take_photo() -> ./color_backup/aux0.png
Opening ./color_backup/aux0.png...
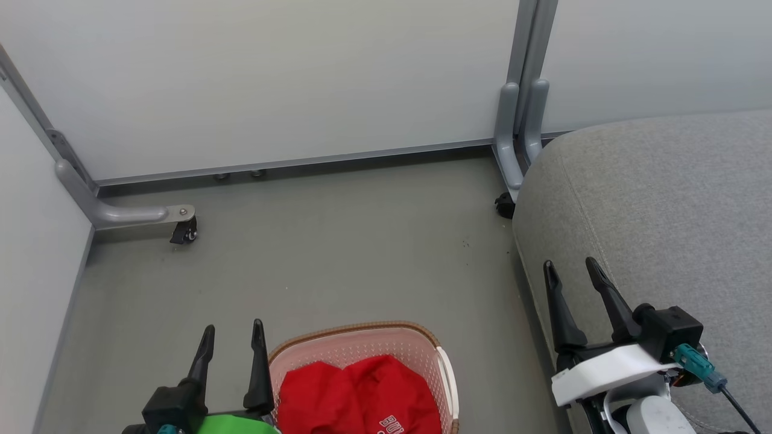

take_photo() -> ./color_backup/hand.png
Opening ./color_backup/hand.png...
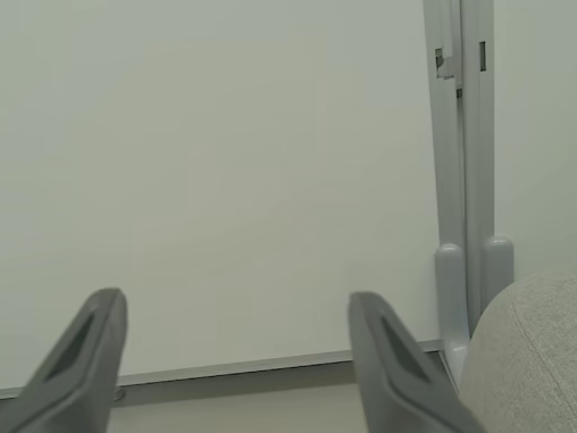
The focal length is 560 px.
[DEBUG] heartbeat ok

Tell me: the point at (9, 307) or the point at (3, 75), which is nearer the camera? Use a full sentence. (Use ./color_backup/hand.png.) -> Out of the point at (9, 307) and the point at (3, 75), closest to the camera is the point at (3, 75).
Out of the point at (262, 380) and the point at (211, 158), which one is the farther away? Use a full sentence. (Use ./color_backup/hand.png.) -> Between the point at (262, 380) and the point at (211, 158), the object deeper in the scene is the point at (262, 380).
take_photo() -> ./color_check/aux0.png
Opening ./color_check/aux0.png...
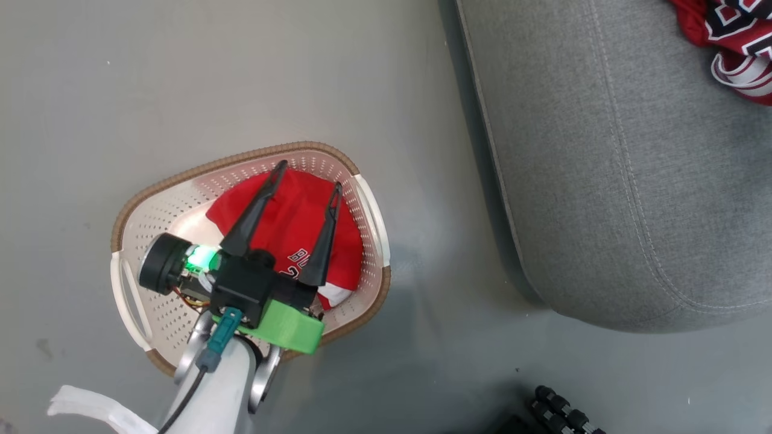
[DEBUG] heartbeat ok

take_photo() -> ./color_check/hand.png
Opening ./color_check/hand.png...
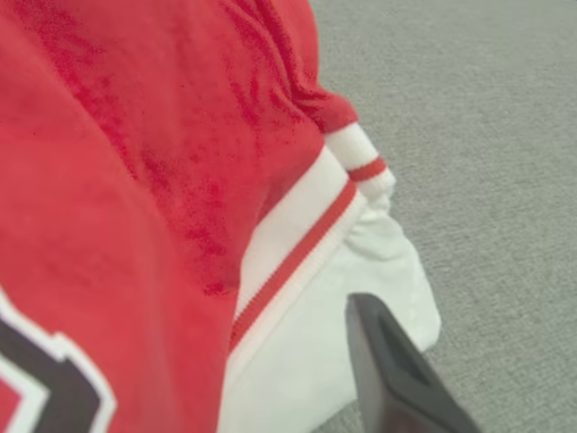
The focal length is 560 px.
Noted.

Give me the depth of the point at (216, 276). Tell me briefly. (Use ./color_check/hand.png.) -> The point at (216, 276) is at a depth of 117 millimeters.
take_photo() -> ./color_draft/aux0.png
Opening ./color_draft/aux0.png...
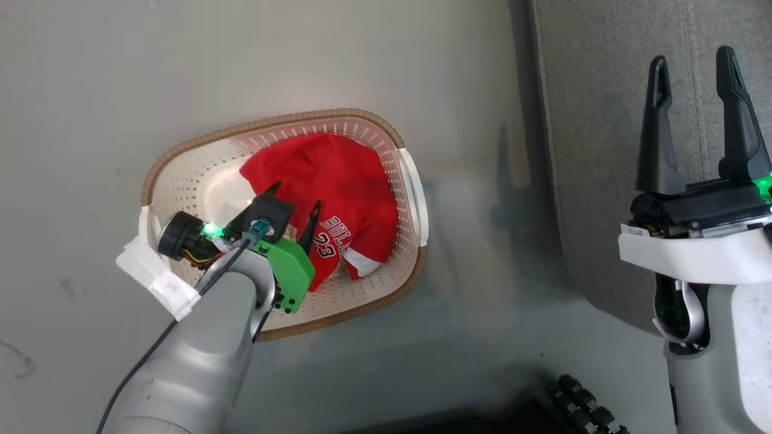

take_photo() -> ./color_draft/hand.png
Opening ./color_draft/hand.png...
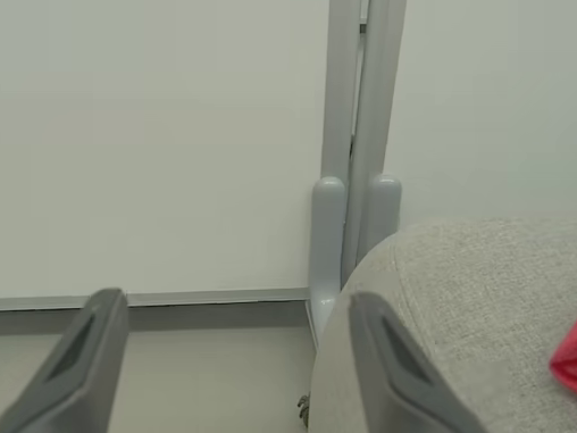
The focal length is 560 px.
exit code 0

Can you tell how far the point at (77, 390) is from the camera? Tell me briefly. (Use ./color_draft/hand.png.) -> The point at (77, 390) sits 81 millimeters from the camera.
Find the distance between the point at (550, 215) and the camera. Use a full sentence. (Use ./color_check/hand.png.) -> The camera sees the point at (550, 215) at a depth of 244 millimeters.
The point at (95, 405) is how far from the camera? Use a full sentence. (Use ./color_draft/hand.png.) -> Measured from the camera, the point at (95, 405) is 84 millimeters away.
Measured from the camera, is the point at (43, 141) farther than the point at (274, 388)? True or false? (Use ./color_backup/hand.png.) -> False
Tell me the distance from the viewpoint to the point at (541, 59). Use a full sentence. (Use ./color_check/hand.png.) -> The point at (541, 59) appears at a camera distance of 359 millimeters.
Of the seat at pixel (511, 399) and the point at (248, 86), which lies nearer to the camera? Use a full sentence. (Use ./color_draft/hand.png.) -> The seat at pixel (511, 399) and the point at (248, 86) differ in depth, and the closer of them is the seat at pixel (511, 399).
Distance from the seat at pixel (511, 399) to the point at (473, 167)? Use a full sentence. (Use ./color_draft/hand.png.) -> From the point at (473, 167) to the seat at pixel (511, 399) it is 485 millimeters.
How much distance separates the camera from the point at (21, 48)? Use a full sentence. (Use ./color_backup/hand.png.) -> Looking through the camera, the point at (21, 48) is about 718 millimeters away.
